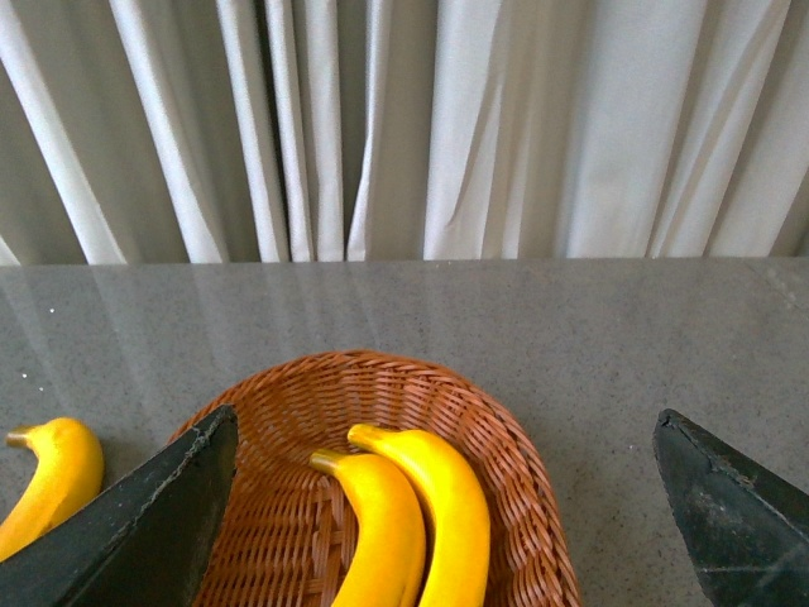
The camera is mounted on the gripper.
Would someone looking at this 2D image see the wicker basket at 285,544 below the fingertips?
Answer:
yes
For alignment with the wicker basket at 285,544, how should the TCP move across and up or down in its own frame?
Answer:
left by 3.3in, down by 8.6in
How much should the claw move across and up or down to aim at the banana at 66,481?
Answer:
left by 9.2in, down by 7.7in
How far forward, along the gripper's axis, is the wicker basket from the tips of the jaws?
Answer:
approximately 4.9in
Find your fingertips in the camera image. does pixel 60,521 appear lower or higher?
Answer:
lower
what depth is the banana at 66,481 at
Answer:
approximately 13.1in
